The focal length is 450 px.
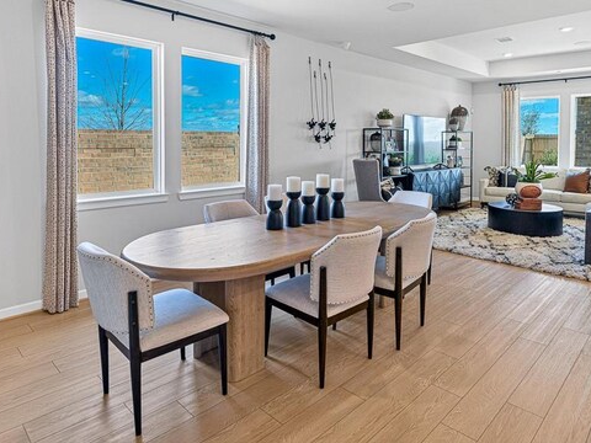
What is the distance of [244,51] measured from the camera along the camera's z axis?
479 centimetres

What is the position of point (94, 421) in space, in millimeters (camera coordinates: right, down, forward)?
(-950, 946, 2165)

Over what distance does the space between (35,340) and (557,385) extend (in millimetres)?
3236

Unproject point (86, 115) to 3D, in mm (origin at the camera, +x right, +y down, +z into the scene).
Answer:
(-1749, -894, 3844)

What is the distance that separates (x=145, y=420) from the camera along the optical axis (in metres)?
2.17

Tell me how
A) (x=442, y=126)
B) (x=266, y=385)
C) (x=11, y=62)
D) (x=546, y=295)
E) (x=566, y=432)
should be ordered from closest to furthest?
(x=566, y=432) < (x=266, y=385) < (x=11, y=62) < (x=546, y=295) < (x=442, y=126)

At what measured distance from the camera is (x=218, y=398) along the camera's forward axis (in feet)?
7.69

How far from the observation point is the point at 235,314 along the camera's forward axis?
2446 millimetres

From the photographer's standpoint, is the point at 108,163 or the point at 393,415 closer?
the point at 393,415

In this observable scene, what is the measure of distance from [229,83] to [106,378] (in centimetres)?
338

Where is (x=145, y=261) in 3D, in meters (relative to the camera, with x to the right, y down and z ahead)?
(-0.71, 0.19, 2.18)

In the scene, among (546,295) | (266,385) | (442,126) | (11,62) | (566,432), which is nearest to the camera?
(566,432)

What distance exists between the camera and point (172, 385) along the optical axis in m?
2.48

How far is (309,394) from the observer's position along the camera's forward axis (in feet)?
7.80

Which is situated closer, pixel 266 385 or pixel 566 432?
pixel 566 432

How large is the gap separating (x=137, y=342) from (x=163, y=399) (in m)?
0.52

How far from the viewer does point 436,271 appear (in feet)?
15.2

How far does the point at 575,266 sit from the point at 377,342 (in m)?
2.88

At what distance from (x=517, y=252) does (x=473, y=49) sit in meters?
3.90

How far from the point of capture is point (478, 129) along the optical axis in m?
9.62

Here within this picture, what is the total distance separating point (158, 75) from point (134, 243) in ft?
7.22

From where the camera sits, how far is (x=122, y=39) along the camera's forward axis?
392cm

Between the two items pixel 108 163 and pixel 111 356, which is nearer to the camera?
pixel 111 356
